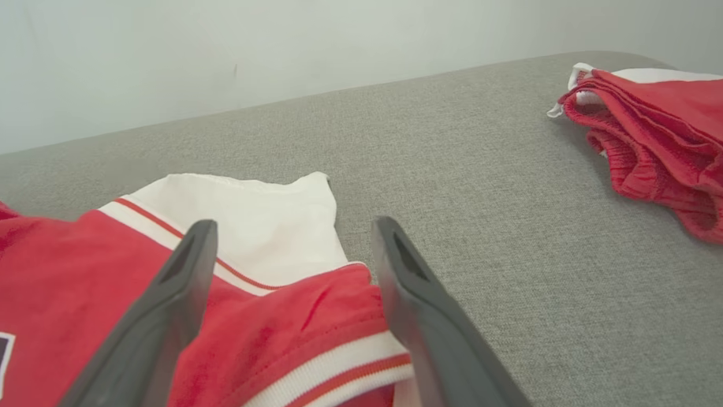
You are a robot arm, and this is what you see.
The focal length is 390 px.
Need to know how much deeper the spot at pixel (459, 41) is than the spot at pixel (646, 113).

0.345 m

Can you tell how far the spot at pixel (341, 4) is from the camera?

0.537 m

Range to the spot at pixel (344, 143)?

0.319 m

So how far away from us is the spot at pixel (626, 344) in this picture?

0.177 m

